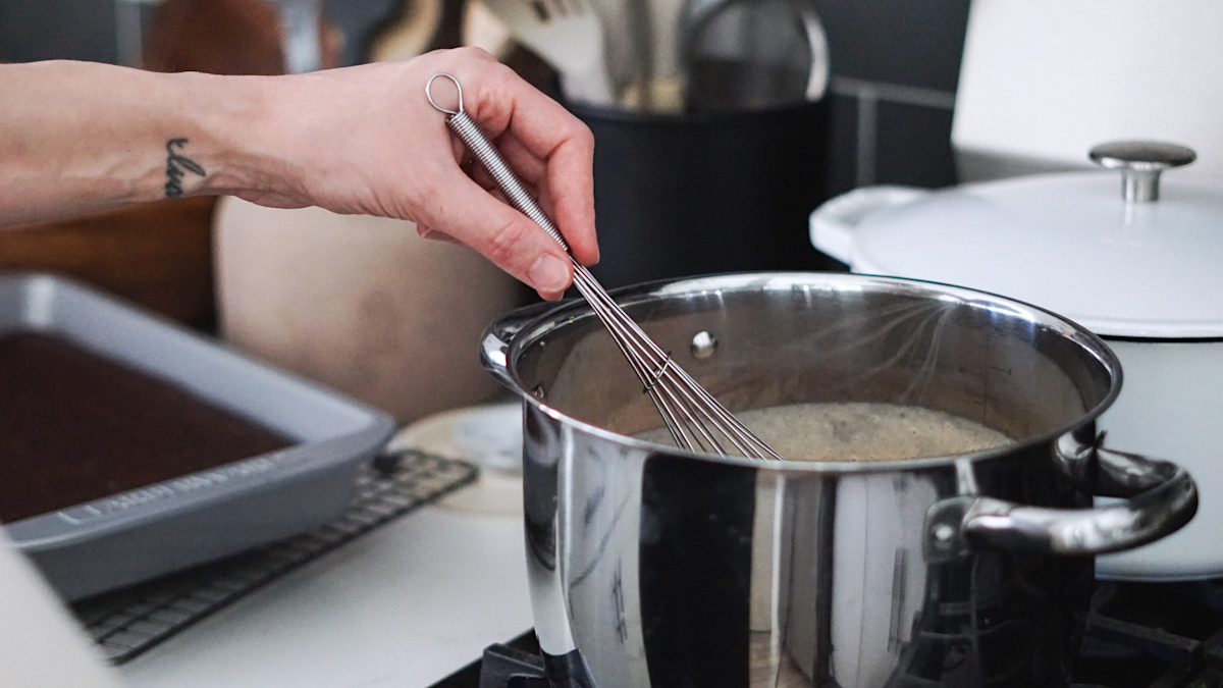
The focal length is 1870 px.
Operator: Can you tell me which is farther away, the wire rack or the pot rim?
[A] the pot rim
[B] the wire rack
Robot: [B] the wire rack
Operator: Taking depth into account, what's the distance between the spot at pixel 886,402 and the wire rack @ 268,564?
[A] 0.311 meters
[B] 0.091 meters
[C] 0.168 meters
Robot: [A] 0.311 meters
Operator: quick check: the spot at pixel 84,146 or the spot at pixel 320,464 closer to cam?
[A] the spot at pixel 320,464
[B] the spot at pixel 84,146
Robot: [B] the spot at pixel 84,146
